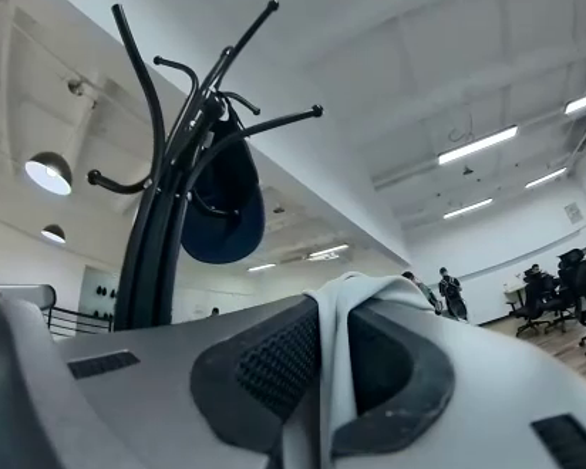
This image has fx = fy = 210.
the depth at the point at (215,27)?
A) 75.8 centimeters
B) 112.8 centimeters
B) 112.8 centimeters
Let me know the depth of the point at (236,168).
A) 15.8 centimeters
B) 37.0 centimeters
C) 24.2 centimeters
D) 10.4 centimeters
B) 37.0 centimeters
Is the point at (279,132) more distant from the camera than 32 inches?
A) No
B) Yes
B) Yes
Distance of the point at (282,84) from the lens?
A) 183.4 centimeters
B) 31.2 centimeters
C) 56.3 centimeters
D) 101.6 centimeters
A) 183.4 centimeters
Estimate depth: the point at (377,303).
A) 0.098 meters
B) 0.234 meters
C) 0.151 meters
A) 0.098 meters
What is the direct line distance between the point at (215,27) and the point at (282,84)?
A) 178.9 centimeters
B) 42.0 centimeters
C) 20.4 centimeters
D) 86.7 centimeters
D) 86.7 centimeters
